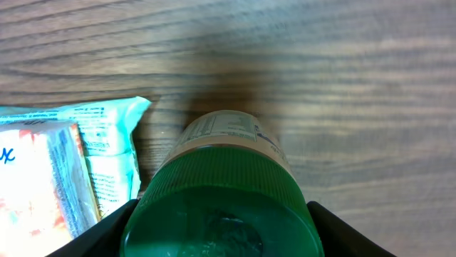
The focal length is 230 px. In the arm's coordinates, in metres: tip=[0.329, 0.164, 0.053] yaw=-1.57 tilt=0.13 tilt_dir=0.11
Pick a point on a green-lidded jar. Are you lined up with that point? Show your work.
Green-lidded jar: at (222, 208)
Going straight down, the gripper lands at: (227, 154)
Offset right in the image ~ 0.000 m
Offset up in the image ~ 0.021 m, ignoring height (the point only appears below the landing spot because of the viewpoint)
Image right, in the arm's axes = (cos(yaw), sin(yaw)) = (cos(-1.57), sin(-1.57)) = (0.001, -1.000)
Image up, in the arm's axes = (-sin(yaw), cos(yaw)) = (1.000, 0.001)
Move = offset right * image right + offset up * image up = 0.000 * (0.001, -1.000) + 0.021 * (1.000, 0.001) = (0.021, 0.000) m
New position = tip + move = (0.329, 0.164) + (0.021, 0.000) = (0.350, 0.164) m
Distance to move = sqrt(0.021**2 + 0.000**2) = 0.021 m
Lined up (within 0.02 m)? 0.021 >= 0.02, so no
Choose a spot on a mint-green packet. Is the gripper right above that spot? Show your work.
Mint-green packet: at (107, 118)
Going straight down, the gripper lands at: (227, 154)
Offset right in the image ~ -0.064 m
Offset up in the image ~ 0.029 m
Image right, in the arm's axes = (cos(yaw), sin(yaw)) = (cos(-1.57), sin(-1.57)) = (0.001, -1.000)
Image up, in the arm's axes = (-sin(yaw), cos(yaw)) = (1.000, 0.001)
Move = offset right * image right + offset up * image up = -0.064 * (0.001, -1.000) + 0.029 * (1.000, 0.001) = (0.029, 0.064) m
New position = tip + move = (0.329, 0.164) + (0.029, 0.064) = (0.358, 0.228) m
Distance to move = sqrt(0.029**2 + 0.064**2) = 0.070 m
Lined up (within 0.02 m)? 0.070 >= 0.02, so no
